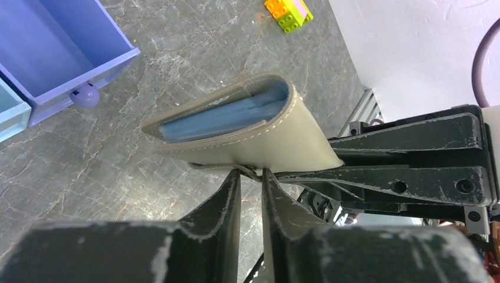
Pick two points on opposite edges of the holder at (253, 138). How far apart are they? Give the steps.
Actual size ≈ 8.4 cm
Opposite edges: (141, 128), (315, 121)
Apparent size = √((315 − 141)² + (128 − 121)²) = 174 px
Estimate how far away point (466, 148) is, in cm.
14.7
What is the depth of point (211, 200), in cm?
9.7
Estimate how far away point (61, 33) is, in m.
0.212
